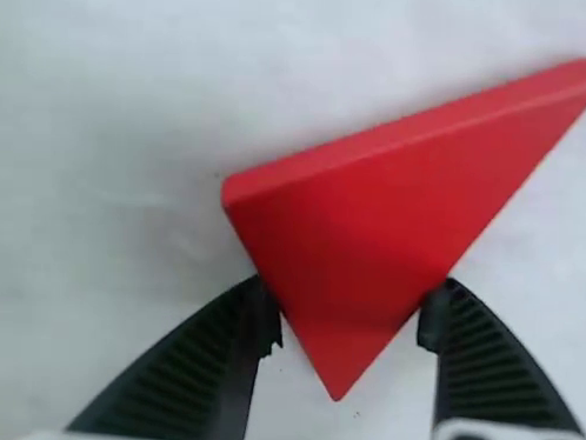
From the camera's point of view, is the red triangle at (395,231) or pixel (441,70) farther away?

red triangle at (395,231)

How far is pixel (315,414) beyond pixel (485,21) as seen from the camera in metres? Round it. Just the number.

0.07

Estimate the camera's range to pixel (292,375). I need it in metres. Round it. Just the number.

0.15

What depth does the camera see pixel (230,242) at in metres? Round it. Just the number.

0.12

